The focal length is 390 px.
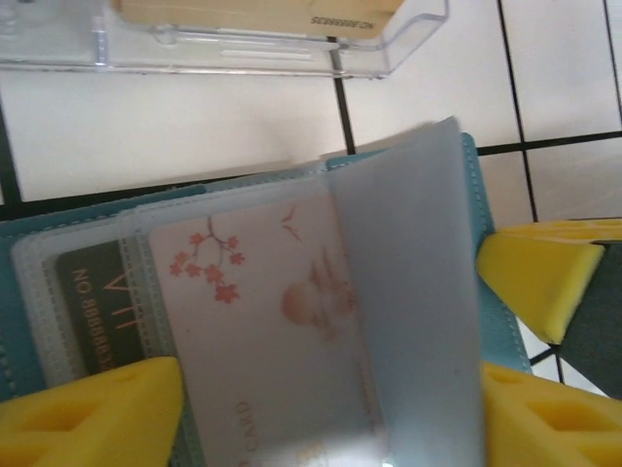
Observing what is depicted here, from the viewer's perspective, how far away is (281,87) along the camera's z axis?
0.12 metres

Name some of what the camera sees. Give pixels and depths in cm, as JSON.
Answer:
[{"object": "dark green card", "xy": [92, 310], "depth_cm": 8.6}]

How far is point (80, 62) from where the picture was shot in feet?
0.32

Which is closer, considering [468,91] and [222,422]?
[222,422]

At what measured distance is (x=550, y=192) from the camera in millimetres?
191

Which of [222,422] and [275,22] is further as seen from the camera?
[275,22]

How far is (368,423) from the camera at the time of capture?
0.11 metres

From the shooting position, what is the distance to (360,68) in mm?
139

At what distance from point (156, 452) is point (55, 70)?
0.10 m

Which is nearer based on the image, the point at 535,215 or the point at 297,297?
the point at 297,297

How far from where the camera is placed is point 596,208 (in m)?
0.21

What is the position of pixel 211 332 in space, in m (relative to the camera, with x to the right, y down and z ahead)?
(-0.024, 0.023, 0.093)

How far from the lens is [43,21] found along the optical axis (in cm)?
9.5

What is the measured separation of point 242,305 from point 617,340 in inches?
4.12

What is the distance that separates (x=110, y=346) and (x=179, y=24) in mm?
88

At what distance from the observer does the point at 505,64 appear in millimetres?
179

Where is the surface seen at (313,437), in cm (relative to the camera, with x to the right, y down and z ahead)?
(0.1, 5.2, 9.9)

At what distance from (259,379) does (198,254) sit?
0.04 meters
